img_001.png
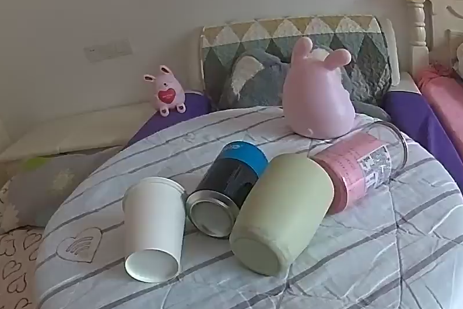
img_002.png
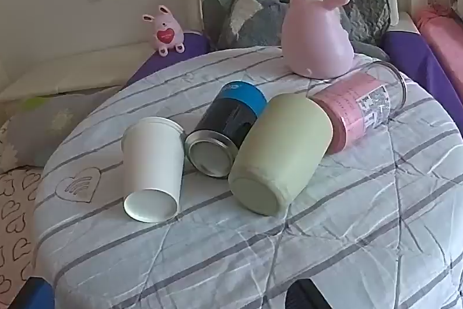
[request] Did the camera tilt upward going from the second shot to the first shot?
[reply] yes
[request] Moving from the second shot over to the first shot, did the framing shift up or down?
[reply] up
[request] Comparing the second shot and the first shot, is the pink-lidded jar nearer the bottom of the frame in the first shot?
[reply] yes
